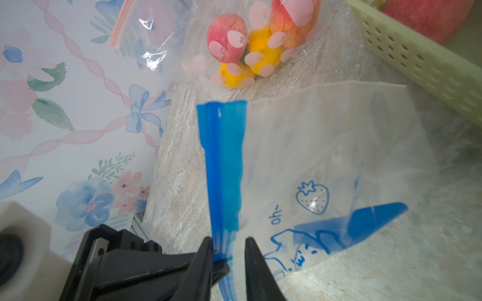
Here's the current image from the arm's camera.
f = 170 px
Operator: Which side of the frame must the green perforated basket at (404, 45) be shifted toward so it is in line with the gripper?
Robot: Left
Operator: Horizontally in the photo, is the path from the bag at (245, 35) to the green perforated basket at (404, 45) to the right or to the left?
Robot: Right
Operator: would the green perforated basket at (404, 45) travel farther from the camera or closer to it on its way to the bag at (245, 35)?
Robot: Farther
